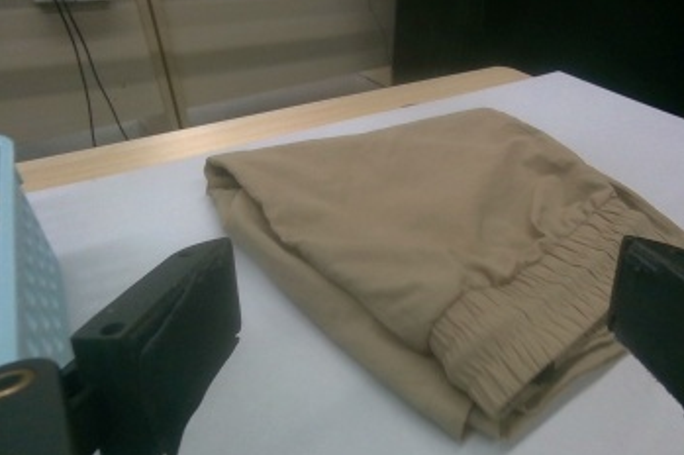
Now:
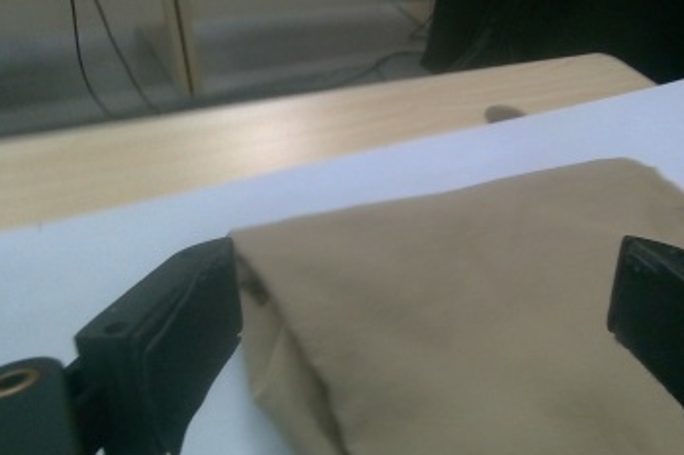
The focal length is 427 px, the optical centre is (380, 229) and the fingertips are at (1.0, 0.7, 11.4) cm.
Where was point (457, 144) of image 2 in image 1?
[372, 119]
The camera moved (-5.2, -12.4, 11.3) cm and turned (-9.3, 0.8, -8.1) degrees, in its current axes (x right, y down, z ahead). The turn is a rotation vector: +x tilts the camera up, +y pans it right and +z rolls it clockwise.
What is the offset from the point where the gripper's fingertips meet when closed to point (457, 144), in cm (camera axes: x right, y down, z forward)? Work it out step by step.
Same point in image 1: (372, 119)
Lens distortion: small
Without the rotation = (372, 119) rotated by (9.3, -0.8, 8.1) degrees = (387, 41)
Parallax in y = 41 - 144 = -103 px
Pixels from centre = 41 - 229 = -188 px
Depth = (focal length * move down - pixels from centre * move ahead) / parallax = (427 * (-12.4) - (-188) * 11.3) / (-103) = (-5294.8 - (-2124.4)) / (-103) = -3170.4 / (-103) = 30.8 cm
Right of the camera = (x - centre x) * depth / focal length = (457 - 380) * 30.8 / 427 = 5.6 cm
Down from the camera = (y - centre y) * depth / focal length = (144 - 229) * 30.8 / 427 = -6.1 cm
Offset = (right, down, depth) - fingertips = (5.6, -6.1, 30.8) - (1.0, 0.7, 11.4) = (4.6, -6.8, 19.4) cm
Between the fingers? no
